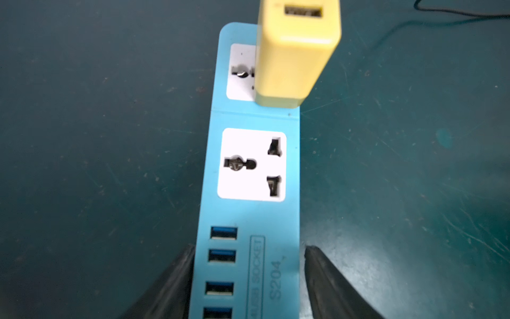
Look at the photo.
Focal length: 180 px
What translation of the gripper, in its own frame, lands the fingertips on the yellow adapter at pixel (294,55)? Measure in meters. right by 0.015 meters, then up by 0.089 meters, then forward by 0.009 meters
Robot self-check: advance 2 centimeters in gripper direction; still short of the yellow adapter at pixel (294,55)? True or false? false
